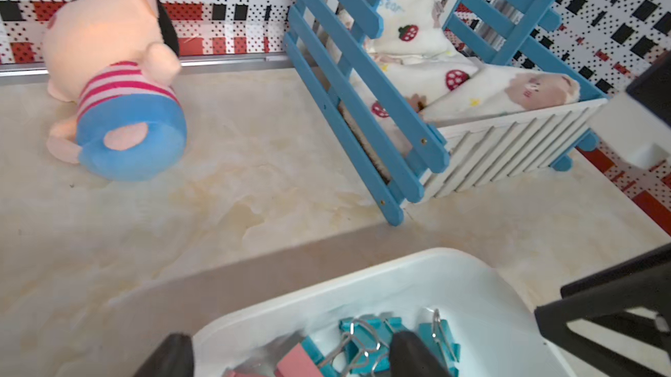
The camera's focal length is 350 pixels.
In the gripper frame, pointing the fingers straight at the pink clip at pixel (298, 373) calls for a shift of 1 cm to the right and 12 cm down.
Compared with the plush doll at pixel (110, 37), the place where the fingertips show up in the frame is lower.
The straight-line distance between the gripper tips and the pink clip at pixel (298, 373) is 14 cm.
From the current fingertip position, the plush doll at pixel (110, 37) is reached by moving 14 cm to the left, 4 cm up and 22 cm forward.
